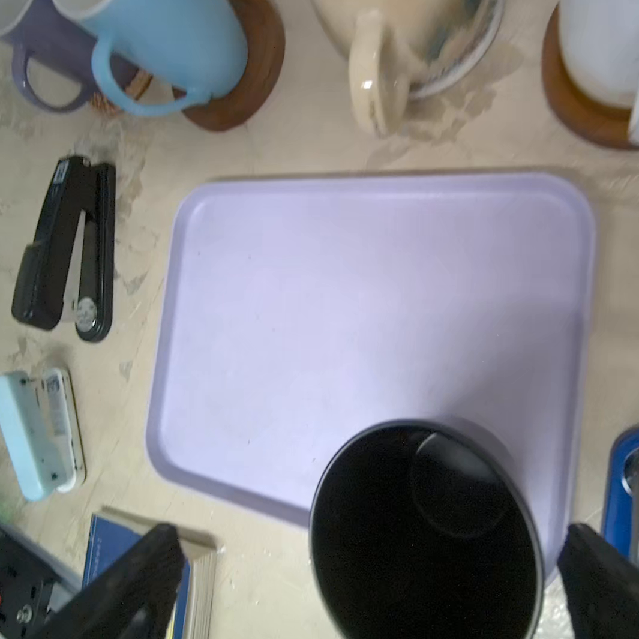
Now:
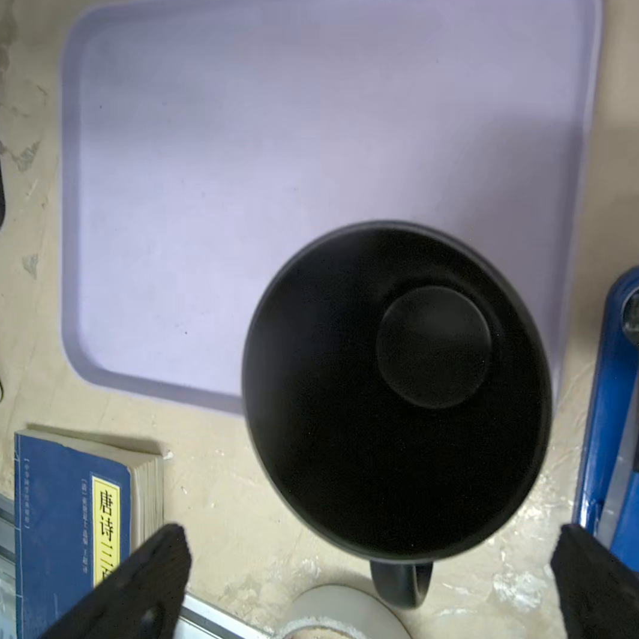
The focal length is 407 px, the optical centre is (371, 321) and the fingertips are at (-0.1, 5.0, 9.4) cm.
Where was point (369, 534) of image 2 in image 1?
out of view
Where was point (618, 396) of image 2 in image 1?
[622, 536]
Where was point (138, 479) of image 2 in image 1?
[196, 571]
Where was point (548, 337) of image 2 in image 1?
[559, 482]
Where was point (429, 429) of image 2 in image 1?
[451, 554]
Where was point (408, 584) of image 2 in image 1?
out of view
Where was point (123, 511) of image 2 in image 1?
[179, 600]
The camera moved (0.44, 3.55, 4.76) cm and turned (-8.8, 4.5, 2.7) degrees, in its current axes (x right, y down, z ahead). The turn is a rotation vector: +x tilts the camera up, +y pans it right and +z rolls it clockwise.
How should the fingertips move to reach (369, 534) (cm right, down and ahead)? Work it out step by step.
In image 1: out of view, so can't triangulate
Estimated depth ≈ 12.3 cm
Right of the camera ≈ 0.0 cm
Down from the camera ≈ 6.0 cm
Offset = (right, down, depth) − fingertips = (0.0, 6.0, 12.3) − (-0.1, 5.0, 9.4) = (0.1, 1.0, 2.9) cm
Would the fingertips close on that exact spot? no
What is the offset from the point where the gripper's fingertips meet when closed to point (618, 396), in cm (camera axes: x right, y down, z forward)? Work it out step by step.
In image 1: (622, 536)
Lens distortion: small, but non-square pixels can throw off triangulation
Estimated depth ≈ 17.9 cm
Right of the camera ≈ 10.9 cm
Down from the camera ≈ 3.1 cm
Offset = (right, down, depth) − fingertips = (10.9, 3.1, 17.9) − (-0.1, 5.0, 9.4) = (11.0, -1.9, 8.5) cm
Would the fingertips close on that exact spot? no
